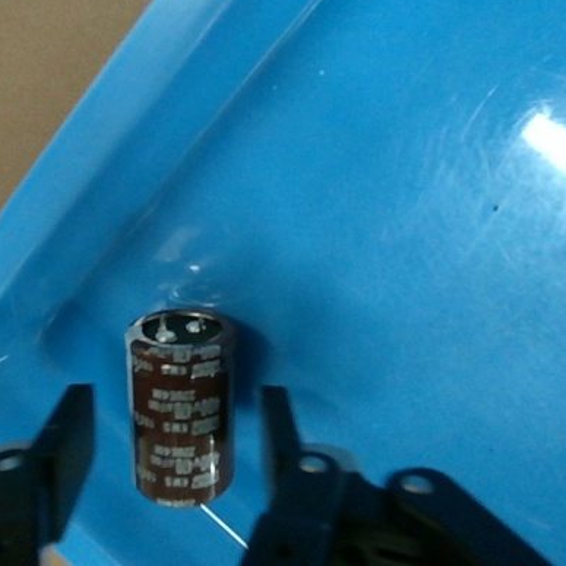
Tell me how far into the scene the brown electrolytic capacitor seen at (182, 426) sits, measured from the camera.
14.3 cm
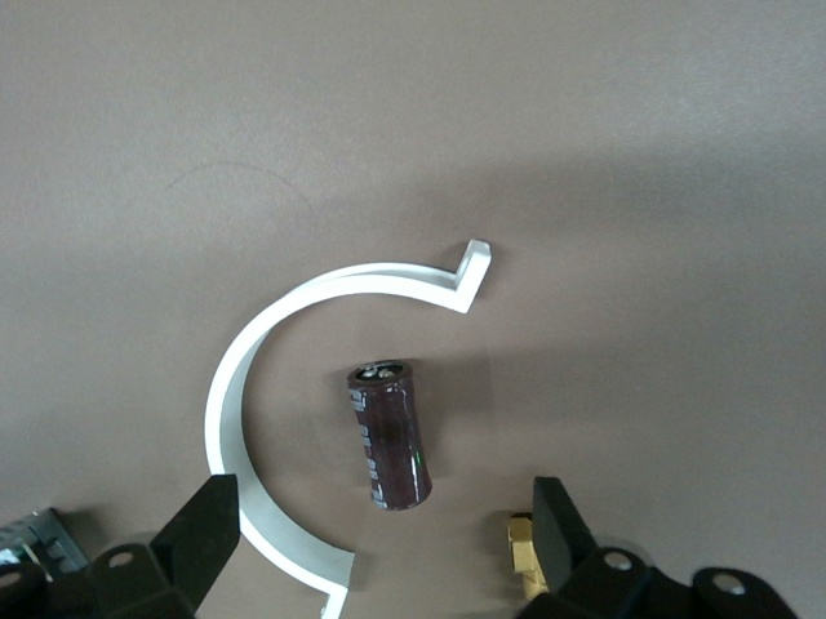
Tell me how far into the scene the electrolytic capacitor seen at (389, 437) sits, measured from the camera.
21.5 cm
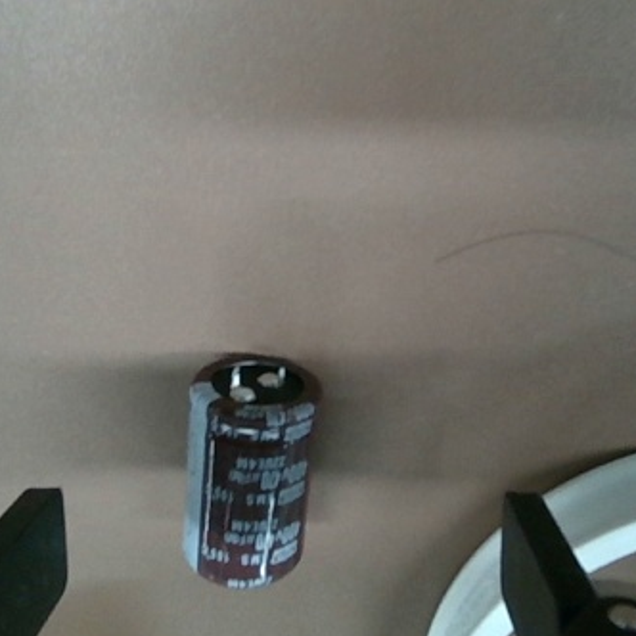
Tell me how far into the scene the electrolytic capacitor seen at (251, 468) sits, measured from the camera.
16.3 cm
